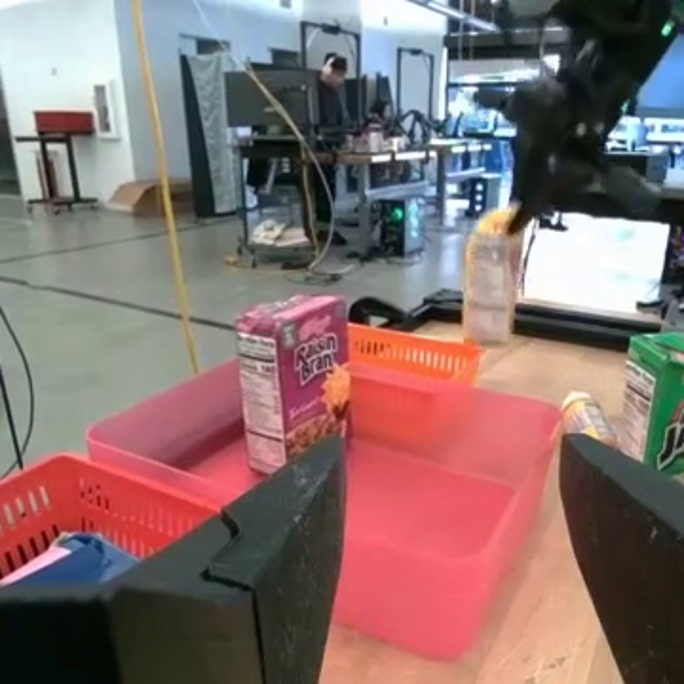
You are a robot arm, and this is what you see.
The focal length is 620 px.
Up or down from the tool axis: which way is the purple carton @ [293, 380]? The gripper should go down.
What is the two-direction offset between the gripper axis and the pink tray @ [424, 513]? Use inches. The gripper should go 0.4 in right and 7.3 in down.
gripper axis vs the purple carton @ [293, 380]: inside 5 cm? no
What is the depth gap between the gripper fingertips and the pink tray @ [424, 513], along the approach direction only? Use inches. Something like 9.7 in.
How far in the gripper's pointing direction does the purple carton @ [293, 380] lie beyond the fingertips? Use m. That'd be 0.274 m.
